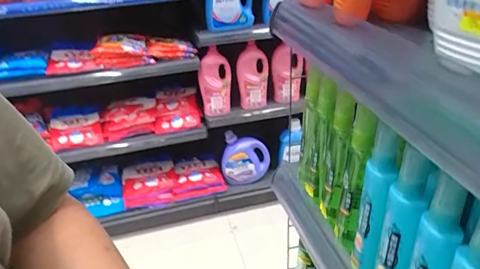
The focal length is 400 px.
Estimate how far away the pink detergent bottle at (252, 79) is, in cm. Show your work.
Endpoints: (252, 40), (252, 109)
Real size ≈ 29.0 cm
Size in the image = 109 - 40 = 69 px
Depth = focal length · real size / size in the image = 400 · 29.0 / 69 = 168.1 cm
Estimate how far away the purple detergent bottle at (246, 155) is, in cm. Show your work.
Endpoints: (231, 130), (231, 185)
Real size ≈ 26.0 cm
Size in the image = 185 - 130 = 55 px
Depth = focal length · real size / size in the image = 400 · 26.0 / 55 = 189.1 cm
